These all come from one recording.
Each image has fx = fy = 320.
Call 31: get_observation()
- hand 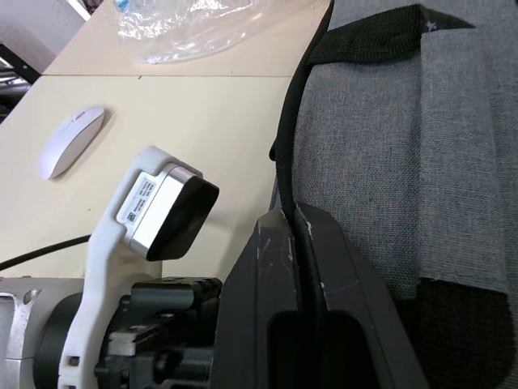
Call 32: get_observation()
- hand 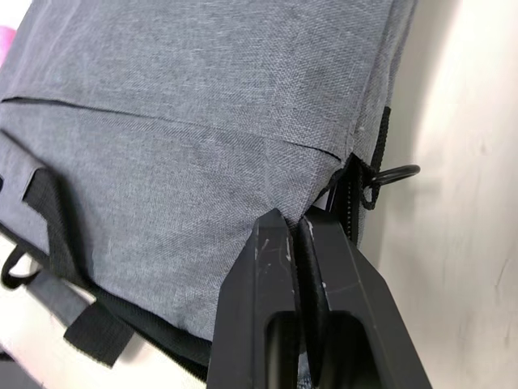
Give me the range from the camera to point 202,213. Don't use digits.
Eleven centimetres.
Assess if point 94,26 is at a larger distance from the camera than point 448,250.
Yep.
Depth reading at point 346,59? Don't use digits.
Nine centimetres.
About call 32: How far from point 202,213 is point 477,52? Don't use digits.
Twelve centimetres.
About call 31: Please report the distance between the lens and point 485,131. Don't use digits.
Nine centimetres.
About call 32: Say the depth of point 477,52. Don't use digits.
Twelve centimetres.
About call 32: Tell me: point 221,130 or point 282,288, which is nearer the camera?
Point 282,288.
